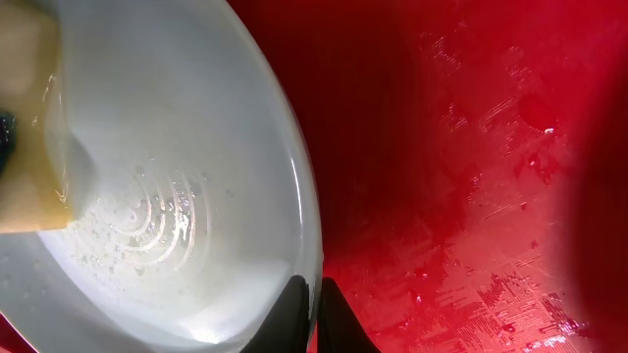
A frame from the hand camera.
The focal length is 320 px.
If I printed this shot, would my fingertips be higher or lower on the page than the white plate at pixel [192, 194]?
lower
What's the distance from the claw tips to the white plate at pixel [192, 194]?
roughly 5.4 cm
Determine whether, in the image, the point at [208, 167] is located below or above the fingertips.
above
